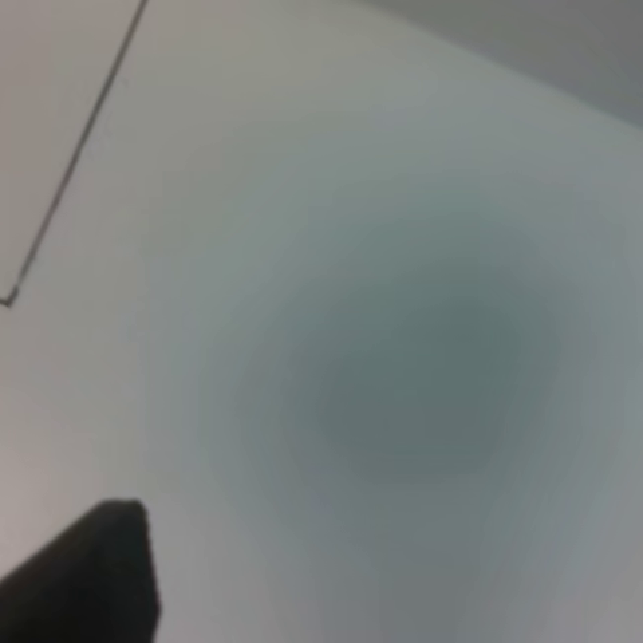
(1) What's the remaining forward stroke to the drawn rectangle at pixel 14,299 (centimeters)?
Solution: 26.5 cm more.
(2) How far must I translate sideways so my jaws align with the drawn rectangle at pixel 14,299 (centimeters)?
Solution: Roughly 18.3 cm to the left for the drawn rectangle at pixel 14,299.
